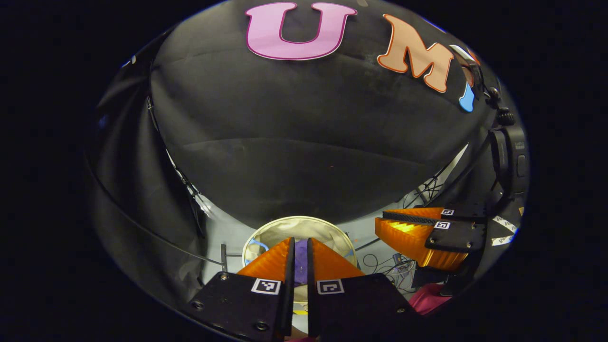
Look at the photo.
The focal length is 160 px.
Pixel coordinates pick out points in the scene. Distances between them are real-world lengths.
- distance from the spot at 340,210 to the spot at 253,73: 807 mm
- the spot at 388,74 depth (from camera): 281 mm
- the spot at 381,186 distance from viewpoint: 663 mm
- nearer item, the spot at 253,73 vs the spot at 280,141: the spot at 253,73
